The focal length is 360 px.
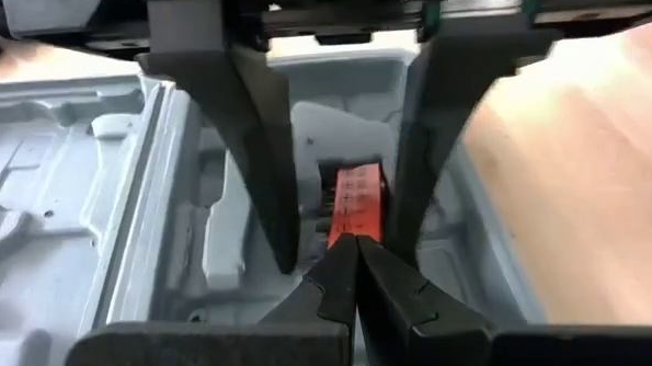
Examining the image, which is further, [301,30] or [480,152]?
[480,152]

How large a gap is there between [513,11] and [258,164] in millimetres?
78

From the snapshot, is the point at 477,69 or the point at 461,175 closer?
the point at 477,69

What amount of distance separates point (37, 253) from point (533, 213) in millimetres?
211

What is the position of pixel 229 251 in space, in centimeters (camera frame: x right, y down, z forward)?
(-3.6, 2.5, 13.0)

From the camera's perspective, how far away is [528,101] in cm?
19.7

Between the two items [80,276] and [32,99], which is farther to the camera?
[32,99]

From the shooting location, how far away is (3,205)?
0.159 metres

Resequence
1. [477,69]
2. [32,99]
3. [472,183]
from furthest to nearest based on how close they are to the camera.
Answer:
1. [32,99]
2. [472,183]
3. [477,69]

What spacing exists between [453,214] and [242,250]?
0.085m

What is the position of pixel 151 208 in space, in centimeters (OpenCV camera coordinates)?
(-6.7, 1.0, 13.4)

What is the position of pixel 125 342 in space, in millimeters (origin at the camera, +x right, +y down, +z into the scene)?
(-20, 16, 35)

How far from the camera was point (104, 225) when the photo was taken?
14.9cm

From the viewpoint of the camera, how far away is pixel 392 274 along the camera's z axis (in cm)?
7.6

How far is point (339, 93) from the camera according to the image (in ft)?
0.672

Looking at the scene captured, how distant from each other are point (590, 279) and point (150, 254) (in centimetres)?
16.2

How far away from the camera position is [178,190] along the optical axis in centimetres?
14.5

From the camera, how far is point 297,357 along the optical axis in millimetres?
36

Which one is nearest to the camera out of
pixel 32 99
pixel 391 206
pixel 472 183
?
pixel 391 206

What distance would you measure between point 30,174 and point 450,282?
0.661 feet

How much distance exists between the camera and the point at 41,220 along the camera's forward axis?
0.155 metres

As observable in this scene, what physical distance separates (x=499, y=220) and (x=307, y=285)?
0.094 m

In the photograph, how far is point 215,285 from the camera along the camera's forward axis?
4.97 inches
